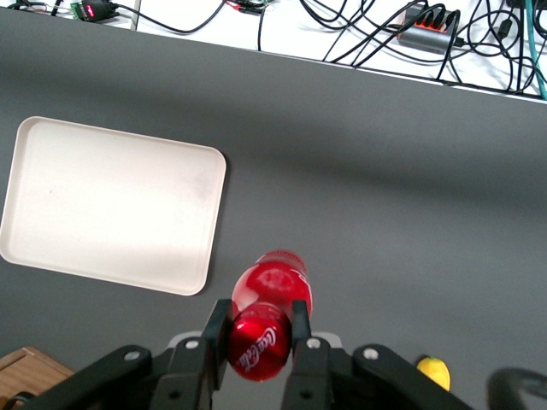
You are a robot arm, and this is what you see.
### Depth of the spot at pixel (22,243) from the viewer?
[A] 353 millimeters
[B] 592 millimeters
B

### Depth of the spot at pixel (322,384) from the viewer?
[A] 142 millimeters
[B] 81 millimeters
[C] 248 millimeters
B

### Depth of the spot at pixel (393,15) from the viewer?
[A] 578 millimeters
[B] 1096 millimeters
A

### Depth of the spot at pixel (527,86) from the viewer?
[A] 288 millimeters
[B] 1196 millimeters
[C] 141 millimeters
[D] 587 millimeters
D

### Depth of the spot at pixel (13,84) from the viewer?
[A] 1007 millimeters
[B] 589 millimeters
B

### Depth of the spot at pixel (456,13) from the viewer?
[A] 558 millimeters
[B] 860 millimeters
A

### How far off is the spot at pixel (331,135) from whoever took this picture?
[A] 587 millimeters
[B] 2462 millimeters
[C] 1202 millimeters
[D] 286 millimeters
A

